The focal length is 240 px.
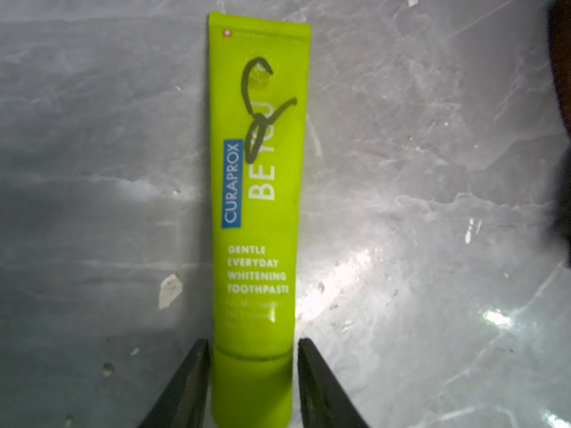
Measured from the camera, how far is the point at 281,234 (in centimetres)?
9.0

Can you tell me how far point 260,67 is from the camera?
9.5 centimetres

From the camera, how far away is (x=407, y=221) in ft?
0.408

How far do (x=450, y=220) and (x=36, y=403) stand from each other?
0.194 m

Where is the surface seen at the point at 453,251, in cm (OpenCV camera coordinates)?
(8.3, 1.8, 13.1)

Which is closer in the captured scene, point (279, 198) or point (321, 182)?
point (279, 198)

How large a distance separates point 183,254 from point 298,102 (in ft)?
0.246

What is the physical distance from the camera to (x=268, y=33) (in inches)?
3.86

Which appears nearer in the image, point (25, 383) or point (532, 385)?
point (25, 383)

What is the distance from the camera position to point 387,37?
12.7cm

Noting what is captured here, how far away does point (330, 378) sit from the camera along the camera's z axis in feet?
0.251

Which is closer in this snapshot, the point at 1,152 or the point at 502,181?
the point at 1,152

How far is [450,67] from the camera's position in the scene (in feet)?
0.447

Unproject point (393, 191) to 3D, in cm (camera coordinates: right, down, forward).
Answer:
(5.2, -1.0, 12.3)

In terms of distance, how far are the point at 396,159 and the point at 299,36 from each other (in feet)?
0.228

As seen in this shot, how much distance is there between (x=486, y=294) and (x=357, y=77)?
4.79 inches

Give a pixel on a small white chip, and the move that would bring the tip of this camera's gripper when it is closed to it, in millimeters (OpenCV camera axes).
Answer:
(170, 289), offset (-37, -22, -1)

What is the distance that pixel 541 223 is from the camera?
0.146m
